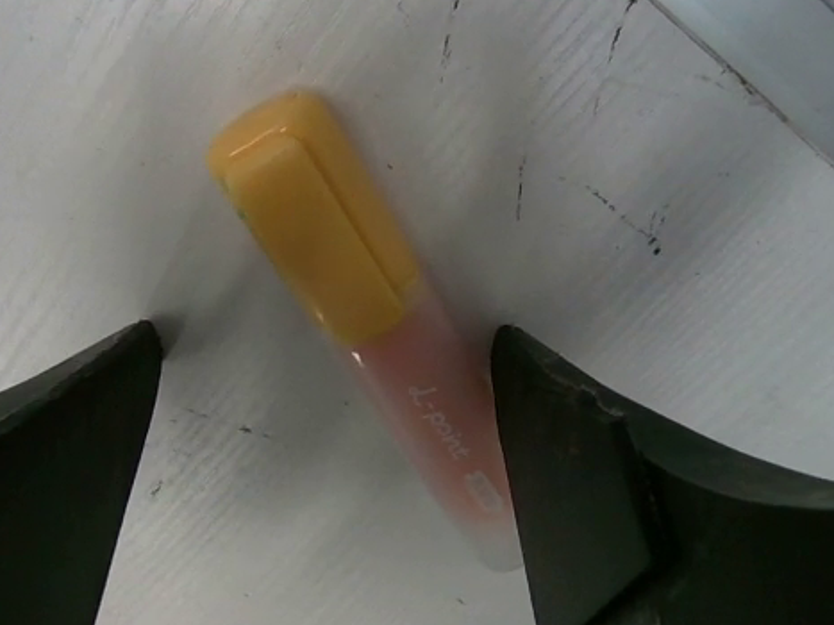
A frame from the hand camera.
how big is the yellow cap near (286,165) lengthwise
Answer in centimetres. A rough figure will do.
About 5 centimetres, I think.

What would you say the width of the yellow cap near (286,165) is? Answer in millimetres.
My estimate is 22 millimetres.

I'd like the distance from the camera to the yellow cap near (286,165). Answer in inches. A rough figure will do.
Close to 5 inches.

